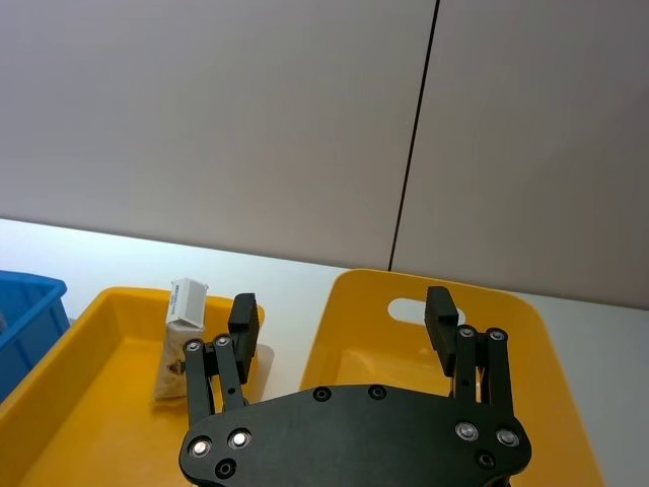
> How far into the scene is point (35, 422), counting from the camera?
33.5 centimetres or so.
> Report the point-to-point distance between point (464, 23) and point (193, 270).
They're about 44.7 centimetres apart.
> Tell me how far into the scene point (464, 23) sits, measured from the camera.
It's 39.5 centimetres away.
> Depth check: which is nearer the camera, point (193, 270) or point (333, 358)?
Point (333, 358), I think.
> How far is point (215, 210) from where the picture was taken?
Around 57.8 centimetres.
